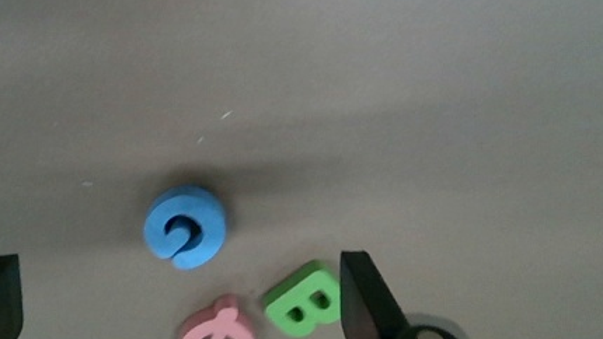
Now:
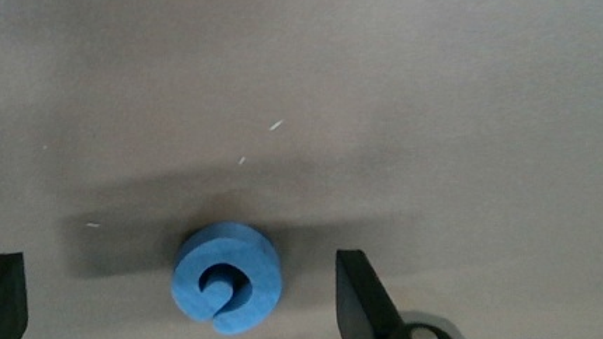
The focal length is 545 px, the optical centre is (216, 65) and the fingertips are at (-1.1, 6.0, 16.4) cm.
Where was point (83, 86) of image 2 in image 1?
[81, 74]
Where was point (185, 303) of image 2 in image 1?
[153, 243]
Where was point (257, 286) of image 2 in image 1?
[207, 233]
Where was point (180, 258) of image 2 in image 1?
[151, 208]
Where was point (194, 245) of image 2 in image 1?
[162, 200]
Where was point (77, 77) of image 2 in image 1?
[77, 67]
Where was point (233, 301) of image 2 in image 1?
[189, 244]
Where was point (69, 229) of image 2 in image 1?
[67, 186]
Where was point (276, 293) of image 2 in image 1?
[221, 239]
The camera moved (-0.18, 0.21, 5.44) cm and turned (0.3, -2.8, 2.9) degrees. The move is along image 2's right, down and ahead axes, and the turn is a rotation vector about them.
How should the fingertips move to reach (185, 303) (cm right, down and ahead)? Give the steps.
Match in image 1: (153, 243)
Lens distortion: small
Without the rotation = (153, 243) rotated by (-0.3, 2.8, -2.9) degrees = (189, 248)
Shift in y = 248 - 303 = -55 px
Pixels from centre = 248 - 65 = 183 px
Depth = (focal length · move down - pixels from centre · move ahead) / shift = (545 · 0.21 - 183 · 5.44) / (-55) = (114.45 - 995.52) / (-55) = -881.07 / (-55) = 16.0 cm
Right of the camera = (x - centre x) · depth / focal length = (185 - 216) · 16.0 / 545 = -0.9 cm
Down from the camera = (y - centre y) · depth / focal length = (303 - 65) · 16.0 / 545 = 7.0 cm
From the fingertips = (right, down, depth) - fingertips = (-0.9, 7.0, 16.0) - (-1.1, 6.0, 16.4) = (0.2, 1.0, -0.4) cm
If I closed now, would that point be between the fingertips? maybe
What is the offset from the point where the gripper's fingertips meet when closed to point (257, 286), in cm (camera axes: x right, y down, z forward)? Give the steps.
Match in image 1: (207, 233)
Lens distortion: small
Without the rotation = (207, 233) rotated by (-0.3, 2.8, -2.9) degrees = (242, 236)
Shift in y = 236 - 286 = -50 px
Pixels from centre = 236 - 65 = 171 px
Depth = (focal length · move down - pixels from centre · move ahead) / shift = (545 · 0.21 - 171 · 5.44) / (-50) = (114.45 - 930.24) / (-50) = -815.79 / (-50) = 16.3 cm
Right of the camera = (x - centre x) · depth / focal length = (257 - 216) · 16.3 / 545 = 1.2 cm
Down from the camera = (y - centre y) · depth / focal length = (286 - 65) · 16.3 / 545 = 6.6 cm
From the fingertips = (right, down, depth) - fingertips = (1.2, 6.6, 16.3) - (-1.1, 6.0, 16.4) = (2.3, 0.6, -0.1) cm
If I closed now, would that point be between the fingertips? maybe
